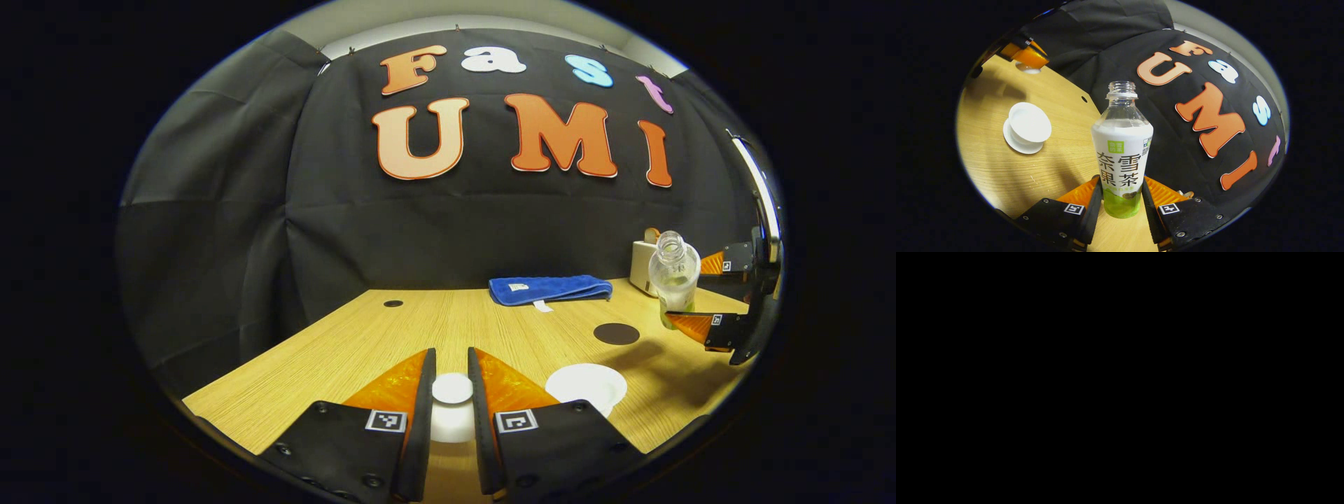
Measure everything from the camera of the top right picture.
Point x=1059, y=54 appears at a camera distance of 590 mm.
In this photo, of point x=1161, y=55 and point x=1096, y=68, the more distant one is point x=1096, y=68.
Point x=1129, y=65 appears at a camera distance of 574 mm.
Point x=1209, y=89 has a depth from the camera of 408 mm.
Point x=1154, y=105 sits 528 mm from the camera.
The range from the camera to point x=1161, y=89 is 516 mm.
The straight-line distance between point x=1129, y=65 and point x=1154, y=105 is 325 mm.
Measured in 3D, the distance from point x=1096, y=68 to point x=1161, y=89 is 450 mm.
